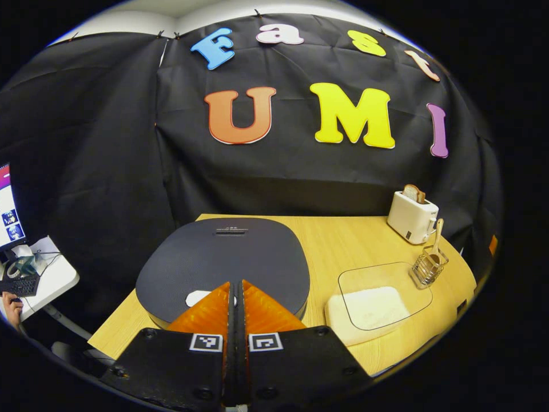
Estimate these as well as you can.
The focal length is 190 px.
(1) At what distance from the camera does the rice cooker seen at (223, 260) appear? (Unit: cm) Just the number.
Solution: 19.3
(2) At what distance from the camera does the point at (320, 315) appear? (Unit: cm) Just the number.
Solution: 27.8
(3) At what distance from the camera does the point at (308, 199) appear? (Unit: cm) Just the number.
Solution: 71.2
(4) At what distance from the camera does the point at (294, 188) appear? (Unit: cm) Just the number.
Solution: 69.2
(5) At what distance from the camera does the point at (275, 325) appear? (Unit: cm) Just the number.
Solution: 8.1
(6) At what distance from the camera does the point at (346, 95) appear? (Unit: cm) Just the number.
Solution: 51.4
